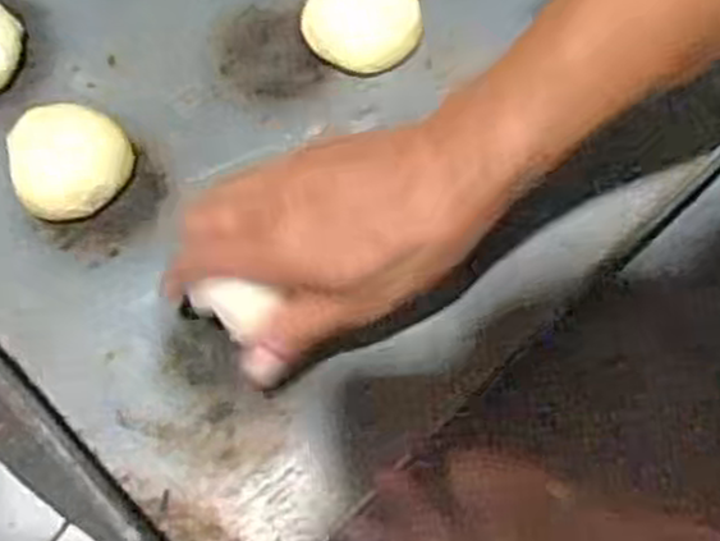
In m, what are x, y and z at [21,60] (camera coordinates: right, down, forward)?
(-0.190, -0.118, 0.578)

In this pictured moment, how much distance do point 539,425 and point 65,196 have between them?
265mm

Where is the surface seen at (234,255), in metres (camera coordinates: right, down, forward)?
(-0.054, -0.007, 0.443)

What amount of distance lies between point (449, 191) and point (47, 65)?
0.286 m

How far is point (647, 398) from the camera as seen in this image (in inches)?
19.83

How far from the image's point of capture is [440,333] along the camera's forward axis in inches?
20.15

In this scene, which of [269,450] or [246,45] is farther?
[246,45]

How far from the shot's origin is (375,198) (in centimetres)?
41.9

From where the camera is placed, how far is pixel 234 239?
445 millimetres

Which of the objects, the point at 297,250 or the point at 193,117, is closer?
the point at 297,250

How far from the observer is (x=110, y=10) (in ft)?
1.916

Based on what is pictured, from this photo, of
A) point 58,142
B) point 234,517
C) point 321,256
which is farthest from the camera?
point 58,142

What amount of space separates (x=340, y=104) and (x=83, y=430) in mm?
218

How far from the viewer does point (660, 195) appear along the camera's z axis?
528 millimetres

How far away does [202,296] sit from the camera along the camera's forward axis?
0.459 meters

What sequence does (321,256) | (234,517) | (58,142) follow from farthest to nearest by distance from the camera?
(58,142) → (234,517) → (321,256)

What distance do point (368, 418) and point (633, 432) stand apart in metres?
0.131

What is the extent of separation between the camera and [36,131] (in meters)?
0.537

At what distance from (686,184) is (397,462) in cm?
21.0

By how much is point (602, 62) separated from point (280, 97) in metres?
0.240

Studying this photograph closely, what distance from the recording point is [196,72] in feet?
1.881

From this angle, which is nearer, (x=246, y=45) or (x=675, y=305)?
(x=675, y=305)

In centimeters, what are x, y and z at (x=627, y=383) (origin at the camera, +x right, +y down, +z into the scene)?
(13.4, 5.7, 50.8)
